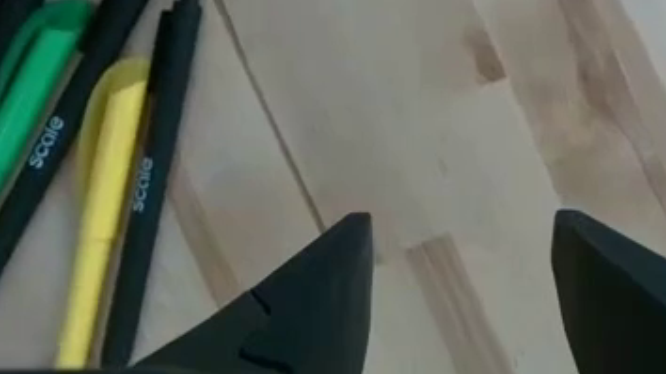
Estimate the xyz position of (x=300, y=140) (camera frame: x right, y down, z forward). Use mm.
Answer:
(-11, -17, 226)

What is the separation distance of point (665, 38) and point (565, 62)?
4.3 centimetres

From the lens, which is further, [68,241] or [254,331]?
[68,241]

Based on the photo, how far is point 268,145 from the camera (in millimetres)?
226

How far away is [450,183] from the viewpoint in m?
0.227

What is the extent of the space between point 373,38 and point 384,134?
0.036 metres

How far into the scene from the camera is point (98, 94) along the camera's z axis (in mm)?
217

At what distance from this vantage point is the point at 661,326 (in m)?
0.068

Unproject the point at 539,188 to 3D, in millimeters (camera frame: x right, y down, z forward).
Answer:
(78, 1, 227)

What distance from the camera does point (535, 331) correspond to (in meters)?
0.230

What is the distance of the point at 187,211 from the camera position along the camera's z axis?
22.8 centimetres

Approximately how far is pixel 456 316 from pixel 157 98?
0.434 ft

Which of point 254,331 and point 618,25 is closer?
point 254,331

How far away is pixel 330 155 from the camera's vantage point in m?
0.227

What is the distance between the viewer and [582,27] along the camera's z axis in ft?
0.735

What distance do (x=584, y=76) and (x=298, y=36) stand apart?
4.32 inches
